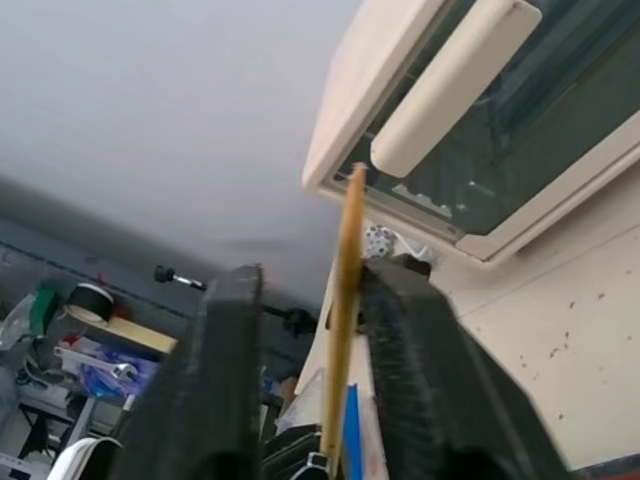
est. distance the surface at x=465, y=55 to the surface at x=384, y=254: 46.0 cm.
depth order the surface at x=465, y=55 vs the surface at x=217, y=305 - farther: The surface at x=465, y=55.
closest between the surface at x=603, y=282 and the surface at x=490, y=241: The surface at x=603, y=282.
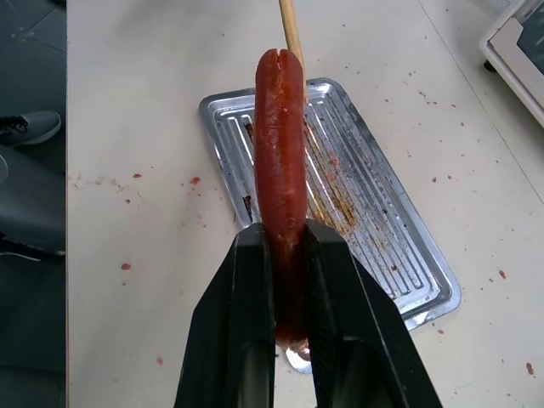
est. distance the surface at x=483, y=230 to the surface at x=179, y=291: 25.5 cm.
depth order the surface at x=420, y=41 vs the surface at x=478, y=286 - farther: The surface at x=420, y=41.
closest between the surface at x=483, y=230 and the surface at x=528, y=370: The surface at x=528, y=370.
